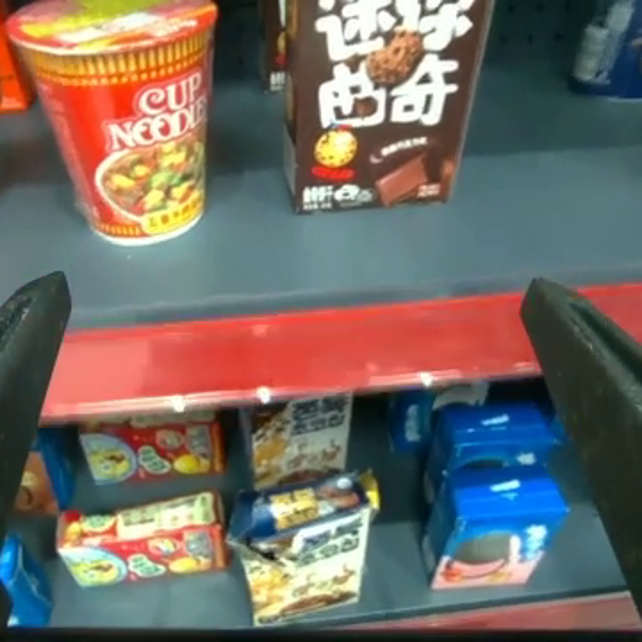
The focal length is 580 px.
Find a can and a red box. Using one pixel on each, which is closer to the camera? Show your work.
Can: pixel (116, 52), depth ~ 22.4 cm
Red box: pixel (156, 446), depth ~ 64.9 cm
Comparison: 22.4 < 64.9
Answer: can
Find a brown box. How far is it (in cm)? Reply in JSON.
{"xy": [382, 63], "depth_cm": 27.6}
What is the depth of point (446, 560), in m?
0.554
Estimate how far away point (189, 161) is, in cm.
28.3
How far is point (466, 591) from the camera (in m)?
0.589
